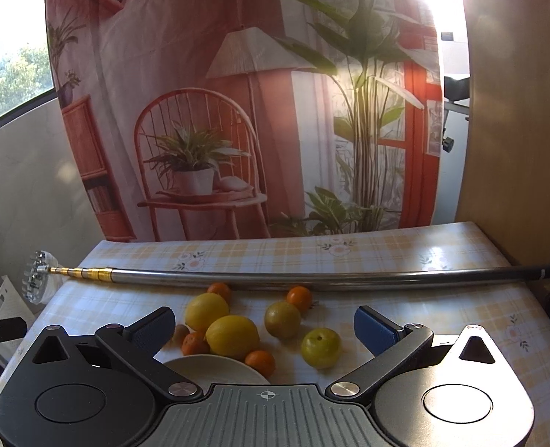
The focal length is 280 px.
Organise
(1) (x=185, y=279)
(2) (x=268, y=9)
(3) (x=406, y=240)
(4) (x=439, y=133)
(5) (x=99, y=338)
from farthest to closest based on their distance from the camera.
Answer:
(4) (x=439, y=133) → (2) (x=268, y=9) → (3) (x=406, y=240) → (1) (x=185, y=279) → (5) (x=99, y=338)

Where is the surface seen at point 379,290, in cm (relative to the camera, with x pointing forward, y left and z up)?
(37.8, -15.4, -9.6)

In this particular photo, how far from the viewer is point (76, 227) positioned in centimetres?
111.2

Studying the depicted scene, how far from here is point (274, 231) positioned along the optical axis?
0.868 m

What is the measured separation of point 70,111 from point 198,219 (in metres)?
0.648

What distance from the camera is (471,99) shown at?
16.50 inches

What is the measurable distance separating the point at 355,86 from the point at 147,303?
65.1 cm

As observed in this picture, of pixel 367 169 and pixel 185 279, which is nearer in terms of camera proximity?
pixel 185 279

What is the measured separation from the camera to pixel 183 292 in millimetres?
434

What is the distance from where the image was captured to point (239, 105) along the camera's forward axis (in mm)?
680

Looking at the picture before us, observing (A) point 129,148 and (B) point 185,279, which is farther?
(A) point 129,148

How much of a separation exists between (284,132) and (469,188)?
0.480 metres

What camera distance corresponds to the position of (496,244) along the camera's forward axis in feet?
1.515

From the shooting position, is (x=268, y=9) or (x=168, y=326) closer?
(x=168, y=326)

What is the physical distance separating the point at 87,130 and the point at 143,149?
0.860 ft

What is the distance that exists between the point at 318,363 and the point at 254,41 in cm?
68.5

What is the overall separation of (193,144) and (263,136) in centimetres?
21.0

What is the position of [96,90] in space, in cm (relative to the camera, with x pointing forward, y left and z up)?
(69.1, 57.5, 45.1)

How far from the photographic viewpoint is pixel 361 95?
605mm

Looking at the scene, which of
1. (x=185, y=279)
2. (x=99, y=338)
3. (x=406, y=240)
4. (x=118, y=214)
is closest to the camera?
(x=99, y=338)

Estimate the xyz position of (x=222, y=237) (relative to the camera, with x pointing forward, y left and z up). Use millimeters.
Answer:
(911, 174, -47)

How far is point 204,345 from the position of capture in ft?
1.001

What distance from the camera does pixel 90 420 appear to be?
0.036 m
